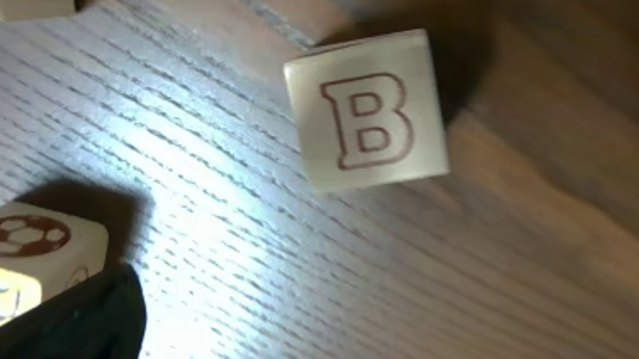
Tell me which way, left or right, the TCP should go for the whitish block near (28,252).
Going by the photo, left.
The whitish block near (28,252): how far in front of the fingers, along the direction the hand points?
0.04 m or so.
